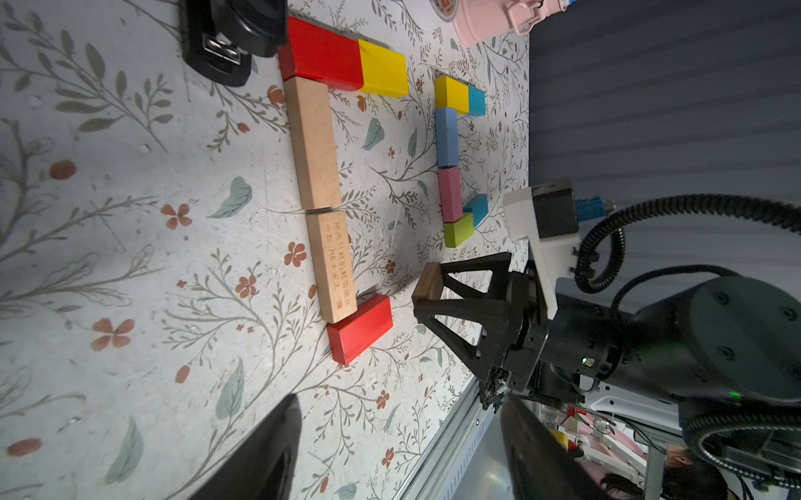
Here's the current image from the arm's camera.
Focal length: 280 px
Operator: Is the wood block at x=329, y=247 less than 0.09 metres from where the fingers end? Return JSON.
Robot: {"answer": false}
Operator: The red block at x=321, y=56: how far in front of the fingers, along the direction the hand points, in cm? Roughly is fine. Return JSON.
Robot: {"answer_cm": 15}
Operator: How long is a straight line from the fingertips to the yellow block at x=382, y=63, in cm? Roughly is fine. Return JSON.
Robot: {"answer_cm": 23}
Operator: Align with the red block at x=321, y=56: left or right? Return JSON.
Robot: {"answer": "left"}
